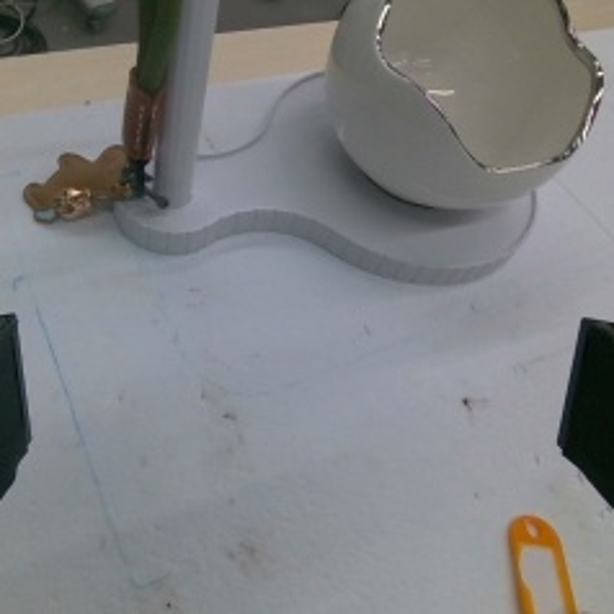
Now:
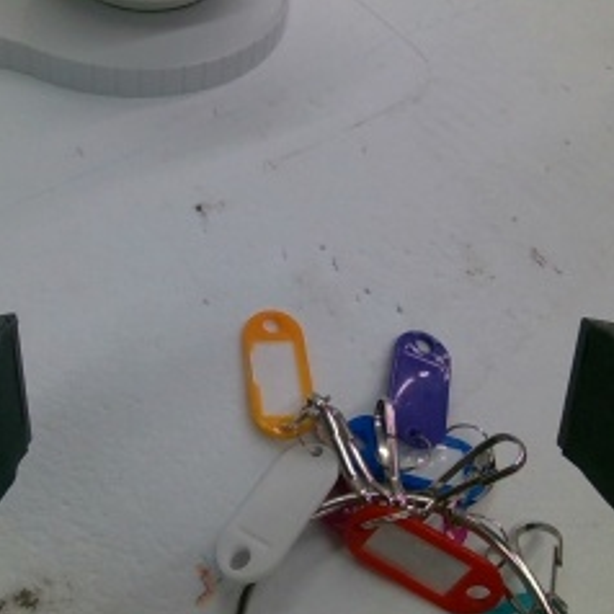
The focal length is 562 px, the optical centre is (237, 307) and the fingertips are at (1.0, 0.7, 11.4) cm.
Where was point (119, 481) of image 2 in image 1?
out of view
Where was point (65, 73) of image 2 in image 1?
[356, 255]
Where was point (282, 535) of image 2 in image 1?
out of view
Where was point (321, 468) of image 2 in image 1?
out of view
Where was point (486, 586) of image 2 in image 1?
out of view
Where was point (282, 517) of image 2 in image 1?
out of view
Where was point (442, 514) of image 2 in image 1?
out of view
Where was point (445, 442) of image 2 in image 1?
out of view
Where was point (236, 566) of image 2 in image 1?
out of view
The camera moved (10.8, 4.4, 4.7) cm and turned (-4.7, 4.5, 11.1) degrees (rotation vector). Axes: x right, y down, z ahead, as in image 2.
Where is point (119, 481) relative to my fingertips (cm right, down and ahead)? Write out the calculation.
Match in image 1: out of view, so can't triangulate
Estimated depth: about 17.1 cm
Right of the camera = (x - centre x) * depth / focal length = (119 - 237) * 17.1 / 562 = -3.6 cm
Down from the camera = (y - centre y) * depth / focal length = (481 - 307) * 17.1 / 562 = 5.3 cm
Offset = (right, down, depth) - fingertips = (-3.6, 5.3, 17.1) - (1.0, 0.7, 11.4) = (-4.6, 4.6, 5.7) cm
Would the fingertips close on that exact spot? no
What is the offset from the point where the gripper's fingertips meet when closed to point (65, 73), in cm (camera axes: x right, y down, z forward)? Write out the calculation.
Match in image 1: (356, 255)
Lens distortion: small
With the camera's turn undone = (356, 255) rotated by (4.7, -4.5, -11.1) degrees = (295, 191)
Disparity in x = 295 - 65 = 230 px
Pixels from centre = 295 - 237 = 58 px
Depth = (focal length * move right - pixels from centre * move ahead) / disparity = (562 * 10.8 - 58 * 4.7) / 230 = (6069.6 - 272.6) / 230 = 5797 / 230 = 25.2 cm
Right of the camera = (x - centre x) * depth / focal length = (65 - 237) * 25.2 / 562 = -7.7 cm
Down from the camera = (y - centre y) * depth / focal length = (73 - 307) * 25.2 / 562 = -10.5 cm
Offset = (right, down, depth) - fingertips = (-7.7, -10.5, 25.2) - (1.0, 0.7, 11.4) = (-8.7, -11.2, 13.8) cm
Would the fingertips close on that exact spot? no
